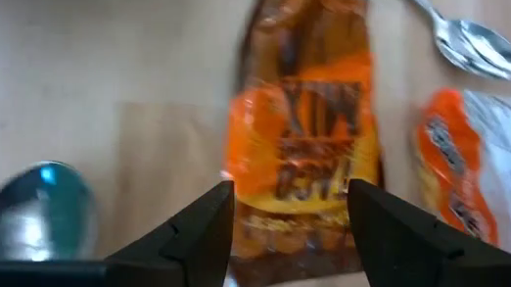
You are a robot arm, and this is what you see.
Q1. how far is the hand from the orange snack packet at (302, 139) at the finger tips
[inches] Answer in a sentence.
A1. The orange snack packet at (302, 139) lies roughly 0.9 inches from the fingertips.

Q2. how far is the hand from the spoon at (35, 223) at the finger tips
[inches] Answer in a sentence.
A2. The spoon at (35, 223) lies roughly 3.4 inches from the fingertips.

